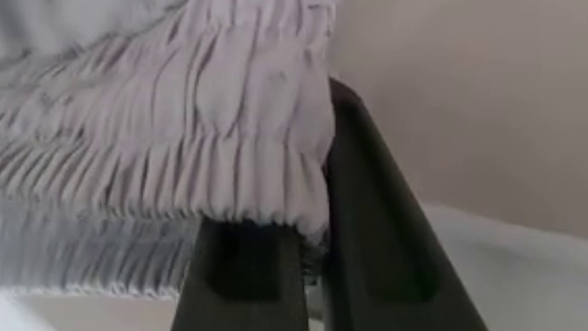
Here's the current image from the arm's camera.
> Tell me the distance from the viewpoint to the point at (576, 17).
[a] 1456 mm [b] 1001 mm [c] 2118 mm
b
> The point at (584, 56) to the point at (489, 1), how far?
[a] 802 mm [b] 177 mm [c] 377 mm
b
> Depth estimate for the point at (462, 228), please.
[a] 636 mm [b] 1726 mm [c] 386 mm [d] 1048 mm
d
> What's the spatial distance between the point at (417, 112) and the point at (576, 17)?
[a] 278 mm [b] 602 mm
a
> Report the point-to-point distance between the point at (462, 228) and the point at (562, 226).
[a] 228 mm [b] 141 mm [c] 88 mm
b
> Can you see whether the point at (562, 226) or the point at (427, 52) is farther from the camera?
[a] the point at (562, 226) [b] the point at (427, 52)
b
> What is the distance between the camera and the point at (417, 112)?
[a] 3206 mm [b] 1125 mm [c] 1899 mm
b
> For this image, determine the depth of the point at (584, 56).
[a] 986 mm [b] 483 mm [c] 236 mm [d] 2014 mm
a
